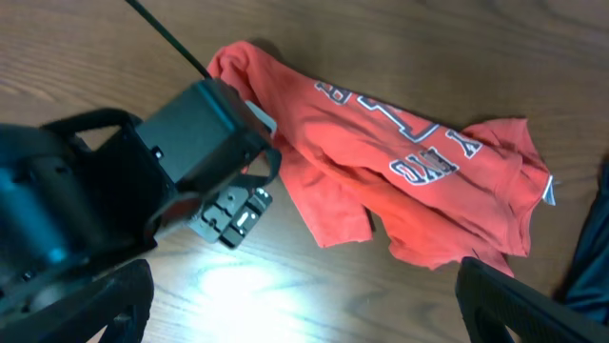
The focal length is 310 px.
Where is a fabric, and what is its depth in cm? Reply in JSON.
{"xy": [451, 185], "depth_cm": 38.5}
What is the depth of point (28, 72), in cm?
49.5
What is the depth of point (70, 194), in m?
0.139
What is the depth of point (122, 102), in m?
0.481
